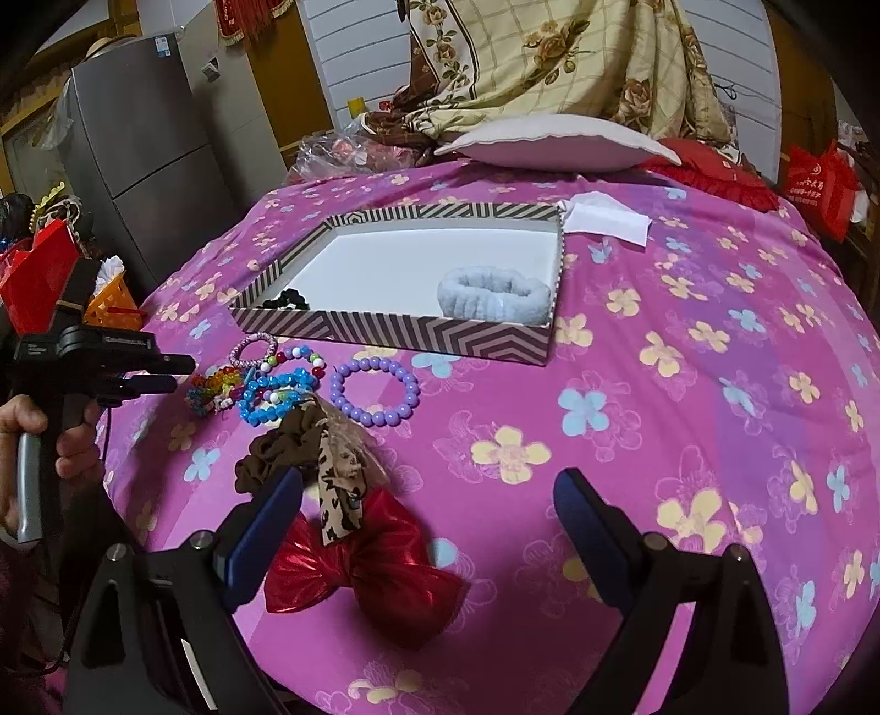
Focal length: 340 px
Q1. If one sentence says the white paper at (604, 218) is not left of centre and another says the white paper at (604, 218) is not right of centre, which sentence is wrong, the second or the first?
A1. the second

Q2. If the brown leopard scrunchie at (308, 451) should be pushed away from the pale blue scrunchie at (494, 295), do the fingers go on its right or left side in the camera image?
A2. right

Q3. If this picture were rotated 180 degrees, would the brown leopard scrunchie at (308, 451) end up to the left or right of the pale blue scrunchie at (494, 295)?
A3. right

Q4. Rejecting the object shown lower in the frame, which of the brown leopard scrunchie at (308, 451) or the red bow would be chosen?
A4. the brown leopard scrunchie

